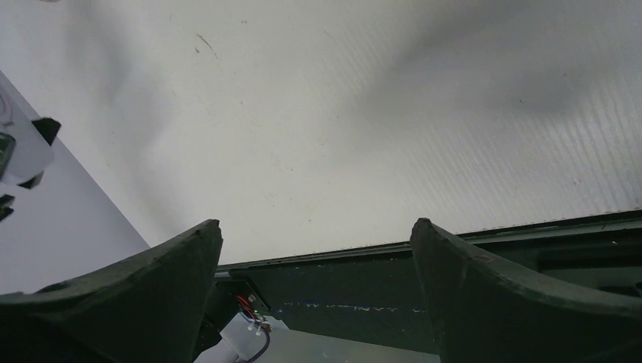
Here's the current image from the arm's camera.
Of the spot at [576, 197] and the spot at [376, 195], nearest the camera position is the spot at [576, 197].
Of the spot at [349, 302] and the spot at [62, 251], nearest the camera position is the spot at [349, 302].
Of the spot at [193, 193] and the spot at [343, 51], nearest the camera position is the spot at [343, 51].
